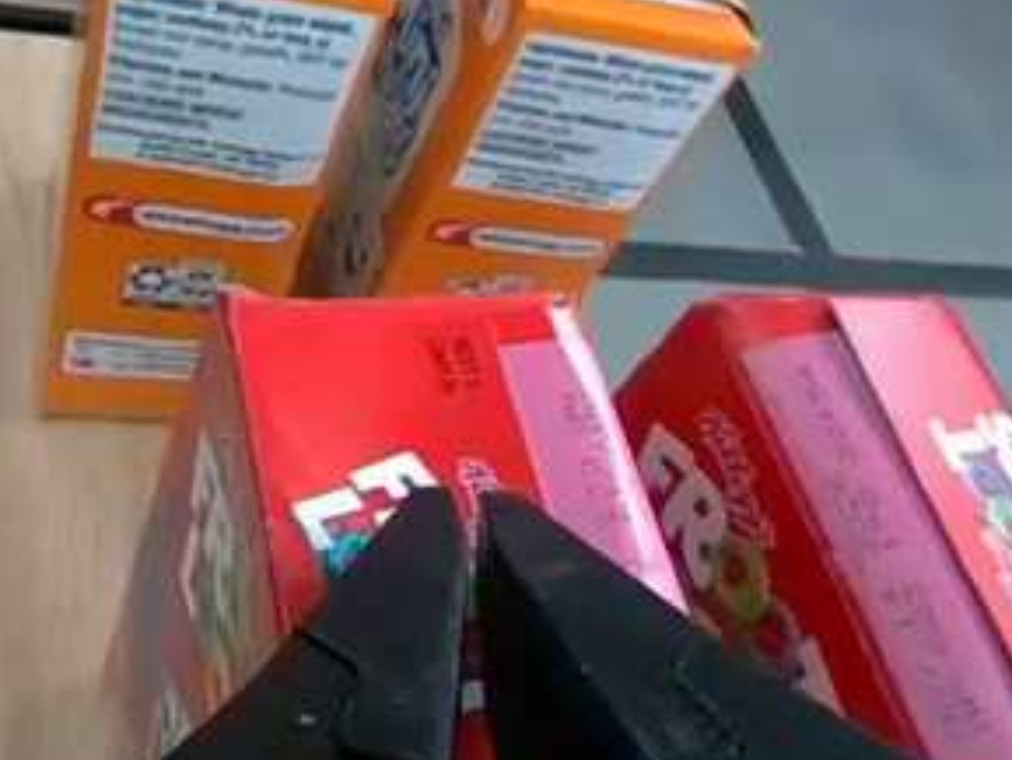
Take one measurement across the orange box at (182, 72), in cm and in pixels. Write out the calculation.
Physical size: about 4.0 cm
Opposite edges: (86, 63), (354, 90)
Apparent size = sqrt((354 - 86)^2 + (90 - 63)^2) = 269 px
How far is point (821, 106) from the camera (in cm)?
192.3
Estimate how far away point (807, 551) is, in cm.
12.3
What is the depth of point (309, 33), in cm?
16.3
